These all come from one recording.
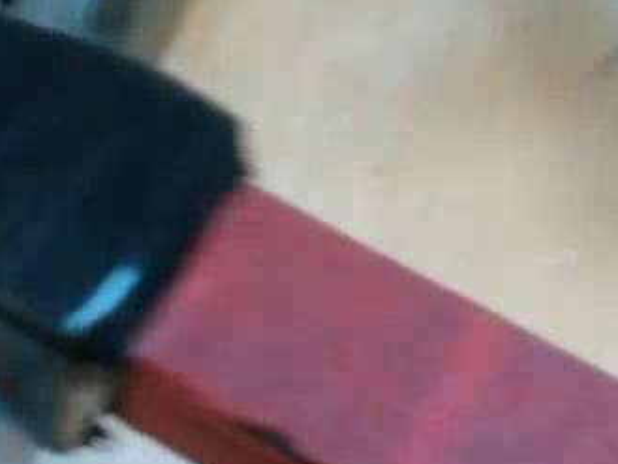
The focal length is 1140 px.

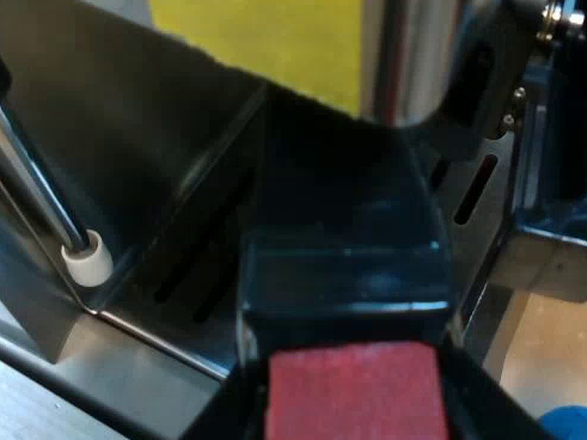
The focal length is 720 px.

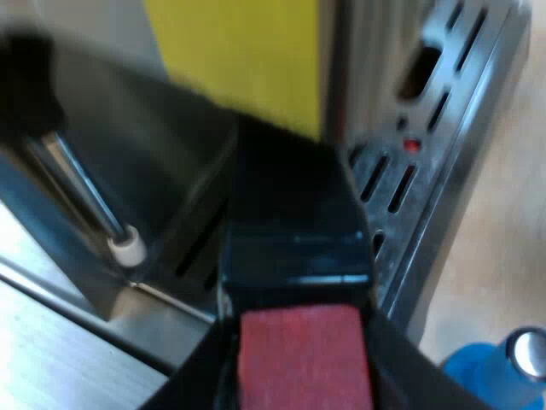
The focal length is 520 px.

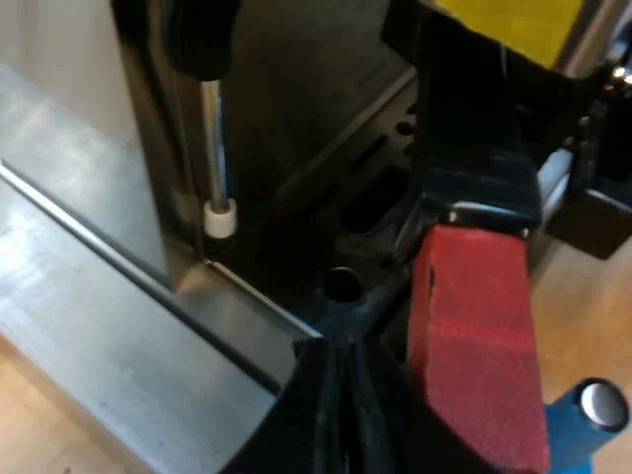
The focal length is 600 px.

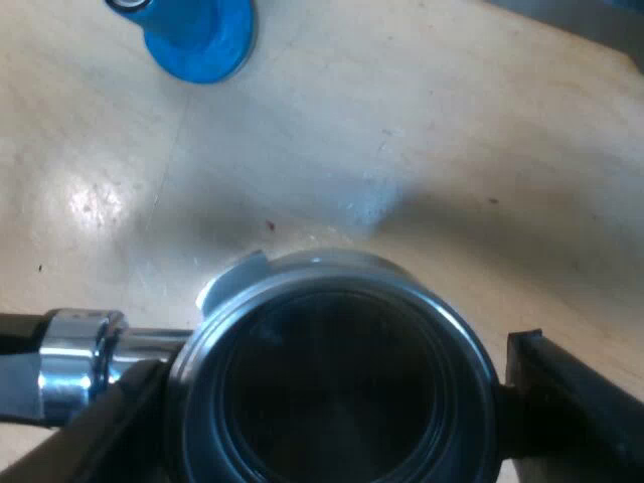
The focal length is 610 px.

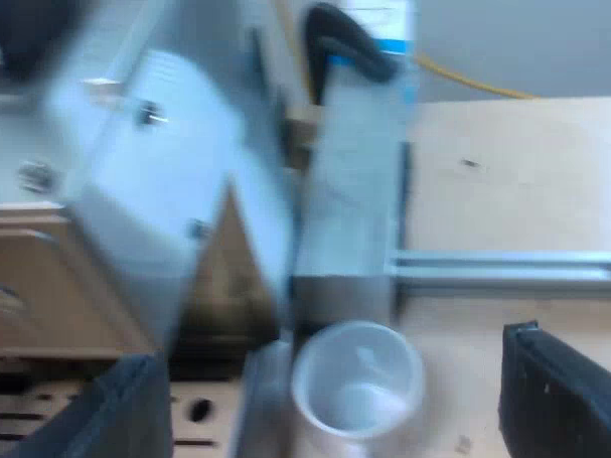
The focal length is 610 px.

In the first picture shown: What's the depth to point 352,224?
Approx. 33 cm
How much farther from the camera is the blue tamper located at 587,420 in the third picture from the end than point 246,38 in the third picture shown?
18 cm
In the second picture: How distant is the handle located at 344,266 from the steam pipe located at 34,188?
Approx. 14 cm
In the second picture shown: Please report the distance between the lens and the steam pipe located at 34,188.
Approx. 20 cm
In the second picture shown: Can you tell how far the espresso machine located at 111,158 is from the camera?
Approx. 24 cm
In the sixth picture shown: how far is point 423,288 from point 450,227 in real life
Approx. 8 cm
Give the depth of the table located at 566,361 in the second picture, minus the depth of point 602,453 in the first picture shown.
21 cm
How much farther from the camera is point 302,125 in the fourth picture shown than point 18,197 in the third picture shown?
11 cm
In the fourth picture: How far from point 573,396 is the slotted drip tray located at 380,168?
Approx. 15 cm
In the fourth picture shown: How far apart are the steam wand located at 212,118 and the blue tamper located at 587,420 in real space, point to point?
Approx. 19 cm
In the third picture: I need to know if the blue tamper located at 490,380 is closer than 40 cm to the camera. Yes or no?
Yes
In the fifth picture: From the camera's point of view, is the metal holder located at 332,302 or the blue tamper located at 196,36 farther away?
The blue tamper
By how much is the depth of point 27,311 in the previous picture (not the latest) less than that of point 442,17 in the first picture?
6 cm
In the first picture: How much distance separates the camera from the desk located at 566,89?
Approx. 36 cm
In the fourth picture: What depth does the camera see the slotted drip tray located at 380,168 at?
Approx. 33 cm
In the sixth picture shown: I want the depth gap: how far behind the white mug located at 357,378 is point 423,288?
Approx. 8 cm
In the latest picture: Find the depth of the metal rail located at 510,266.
Approx. 50 cm
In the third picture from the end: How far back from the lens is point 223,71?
Approx. 19 cm
